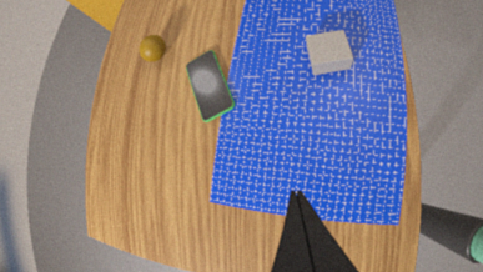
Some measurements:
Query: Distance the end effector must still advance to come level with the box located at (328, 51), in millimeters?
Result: Estimated 274mm.
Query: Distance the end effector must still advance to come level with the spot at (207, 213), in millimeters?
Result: Estimated 226mm.
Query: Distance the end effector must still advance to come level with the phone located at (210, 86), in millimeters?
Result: Estimated 327mm.
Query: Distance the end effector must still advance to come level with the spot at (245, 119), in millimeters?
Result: Estimated 292mm.
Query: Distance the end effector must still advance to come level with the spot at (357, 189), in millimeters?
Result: Estimated 204mm.
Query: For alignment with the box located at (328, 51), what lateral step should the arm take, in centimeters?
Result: 7.9cm right, approximately.
